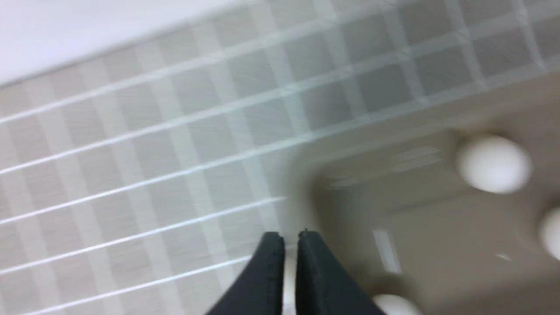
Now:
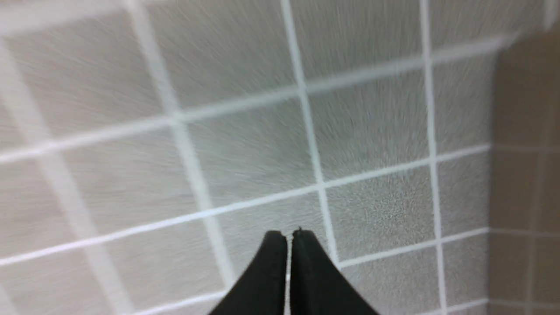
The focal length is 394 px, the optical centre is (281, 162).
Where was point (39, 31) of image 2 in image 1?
[154, 183]
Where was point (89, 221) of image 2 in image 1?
[166, 272]
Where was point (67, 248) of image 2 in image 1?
[154, 287]
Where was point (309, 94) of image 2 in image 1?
[269, 204]
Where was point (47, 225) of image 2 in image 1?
[146, 274]
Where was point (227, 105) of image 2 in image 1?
[232, 211]
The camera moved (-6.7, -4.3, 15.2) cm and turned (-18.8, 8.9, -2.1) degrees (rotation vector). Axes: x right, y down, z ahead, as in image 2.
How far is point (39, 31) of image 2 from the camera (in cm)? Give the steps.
Same point in image 1: (154, 183)
Lens distortion: small
Without the rotation = (154, 183) rotated by (18.8, -8.9, 2.1) degrees = (77, 41)
Parallax in x = 77 - 39 = 38 px
Pixels from centre = 77 - 281 = -204 px
Depth = (focal length * move right - pixels from centre * move ahead) / parallax = (394 * (-6.7) - (-204) * 15.2) / 38 = (-2639.8 - (-3100.8)) / 38 = 461 / 38 = 12.1 cm
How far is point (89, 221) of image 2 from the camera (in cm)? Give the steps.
Same point in image 1: (166, 272)
Lens distortion: small
Without the rotation = (166, 272) rotated by (18.8, -8.9, 2.1) degrees = (99, 137)
Parallax in y = 137 - 221 = -84 px
Pixels from centre = 137 - 162 = -25 px
Depth = (focal length * move down - pixels from centre * move ahead) / parallax = (394 * (-4.3) - (-25) * 15.2) / (-84) = (-1694.2 - (-380)) / (-84) = -1314.2 / (-84) = 15.6 cm
